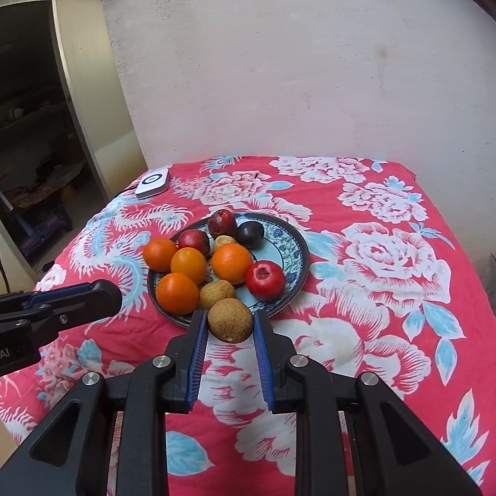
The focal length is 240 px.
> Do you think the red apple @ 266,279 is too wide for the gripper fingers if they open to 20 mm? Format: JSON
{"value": true}
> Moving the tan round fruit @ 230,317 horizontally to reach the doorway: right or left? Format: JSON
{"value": "left"}
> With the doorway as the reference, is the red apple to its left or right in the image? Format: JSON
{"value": "right"}
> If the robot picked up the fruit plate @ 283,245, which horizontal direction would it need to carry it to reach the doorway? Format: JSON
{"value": "left"}
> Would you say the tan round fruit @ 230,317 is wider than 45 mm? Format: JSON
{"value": false}
